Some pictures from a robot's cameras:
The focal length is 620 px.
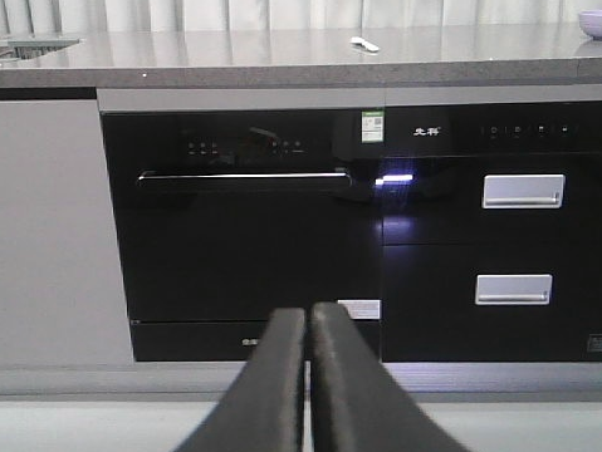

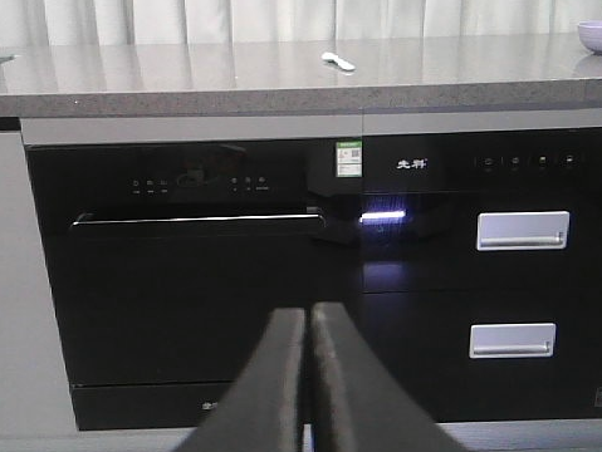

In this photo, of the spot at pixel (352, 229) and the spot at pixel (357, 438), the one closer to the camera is the spot at pixel (357, 438).
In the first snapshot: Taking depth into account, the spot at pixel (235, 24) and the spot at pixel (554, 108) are 0.9m apart.
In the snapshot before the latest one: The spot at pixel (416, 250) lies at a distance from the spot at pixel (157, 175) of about 0.6m.
